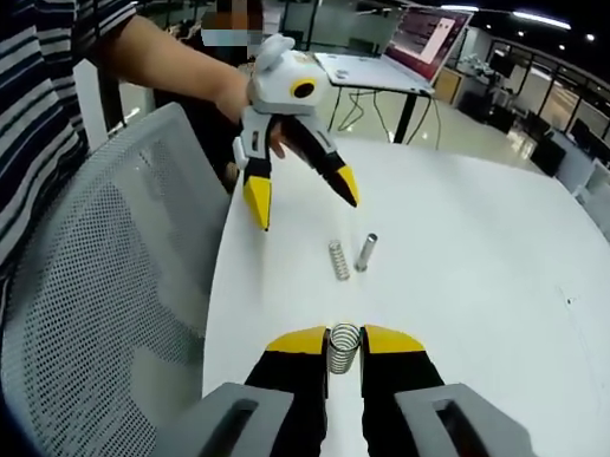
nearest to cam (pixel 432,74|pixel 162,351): pixel 162,351
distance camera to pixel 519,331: 9.1in
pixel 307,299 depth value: 10.7in
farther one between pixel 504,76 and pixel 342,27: pixel 342,27
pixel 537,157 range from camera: 109.8in
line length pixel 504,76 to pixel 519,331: 206.4in
